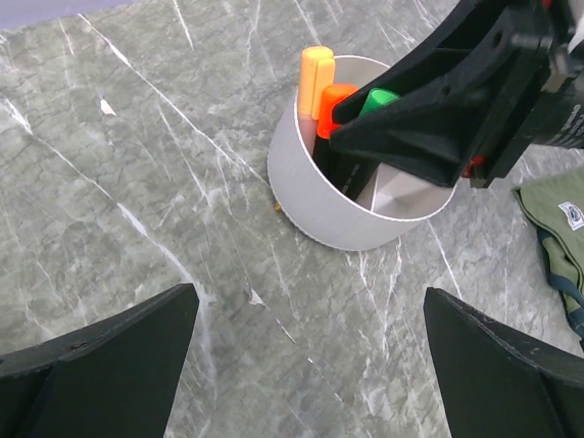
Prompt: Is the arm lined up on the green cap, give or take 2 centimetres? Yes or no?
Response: No

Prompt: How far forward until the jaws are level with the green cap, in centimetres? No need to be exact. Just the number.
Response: 14

